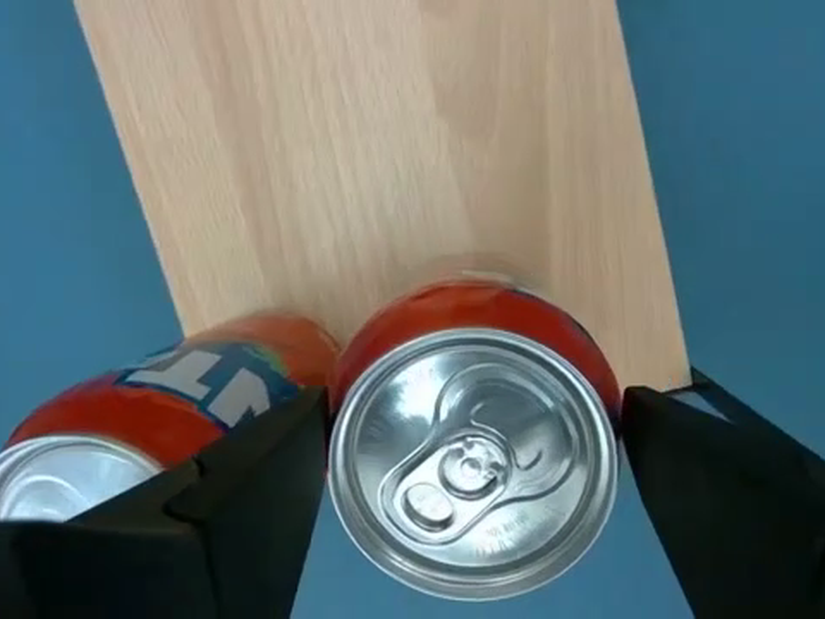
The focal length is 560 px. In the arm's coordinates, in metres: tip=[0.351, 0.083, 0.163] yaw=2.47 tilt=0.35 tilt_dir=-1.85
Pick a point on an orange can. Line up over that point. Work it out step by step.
Orange can: at (471, 451)
Where the gripper would land: (477, 412)
Error right in the image ≈ -0.001 m
Error up in the image ≈ -0.007 m
Image right, in the arm's axes = (cos(yaw), sin(yaw)) = (cos(2.47), sin(2.47)) = (-0.783, 0.622)
Image up, in the arm's axes = (-sin(yaw), cos(yaw)) = (-0.622, -0.783)
Move = error right × image right + error up × image up = -0.001 × (-0.783, 0.622) + (-0.007) × (-0.622, -0.783) = (0.005, 0.005) m
Goal = tip + move = (0.351, 0.083) + (0.005, 0.005) = (0.356, 0.088) m
Length of the move = √(0.005² + 0.005²) = 0.007 m
Already lined up (within 0.02 m)? 0.007 < 0.02, so yes
